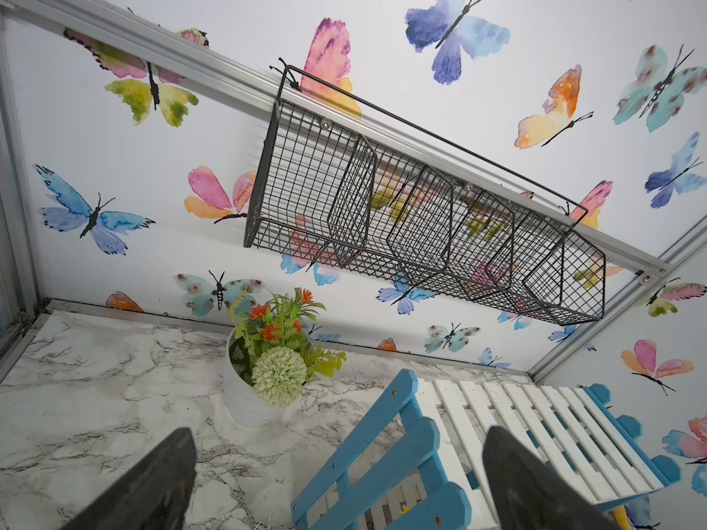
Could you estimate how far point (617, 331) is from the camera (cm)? 80.3 centimetres from the camera.
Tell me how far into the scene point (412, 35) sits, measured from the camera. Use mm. Its depth is about 374 millimetres.
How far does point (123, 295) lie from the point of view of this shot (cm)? Looks like 48.6 centimetres.
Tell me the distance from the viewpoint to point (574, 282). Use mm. About 730 millimetres from the camera.
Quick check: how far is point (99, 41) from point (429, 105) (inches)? Close to 15.6 inches.
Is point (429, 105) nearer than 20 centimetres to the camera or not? Nope.
